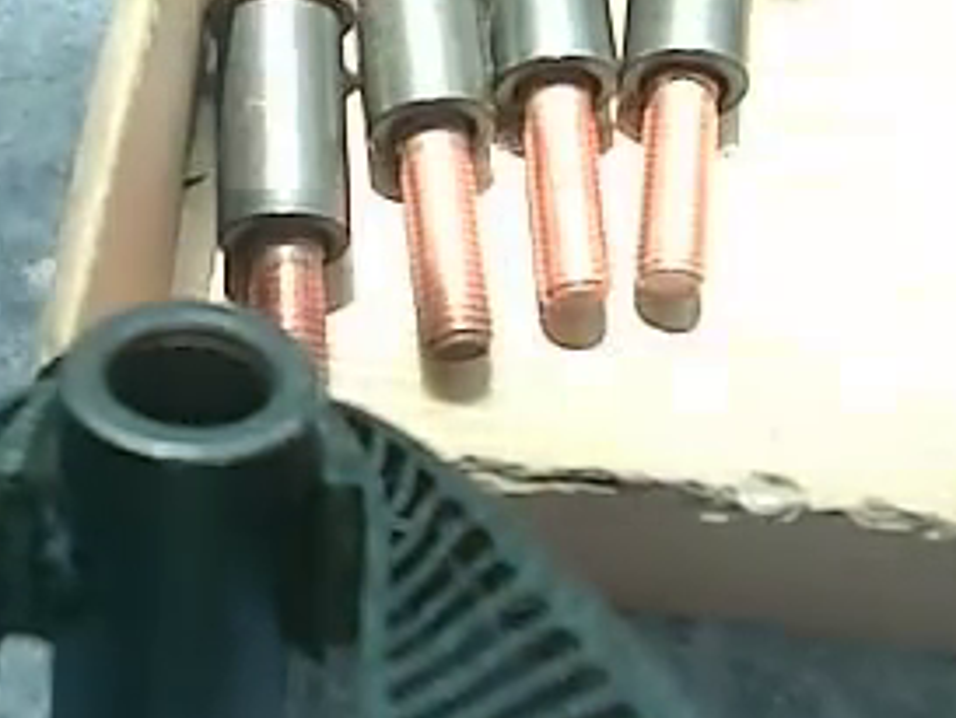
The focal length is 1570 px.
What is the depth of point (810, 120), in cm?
22.7
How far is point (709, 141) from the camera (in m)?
0.21
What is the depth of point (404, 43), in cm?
21.4
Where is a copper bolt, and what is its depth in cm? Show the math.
Position in the image: (681, 106)
Edge pixels: (662, 319), (685, 74)
Span in pixels = √((685 - 662)² + (319 - 74)²) = 246 px
True span ≈ 3.3 cm
Distance = focal length × true span / span in pixels = 1570 × 3.3 / 246 = 21.1 cm
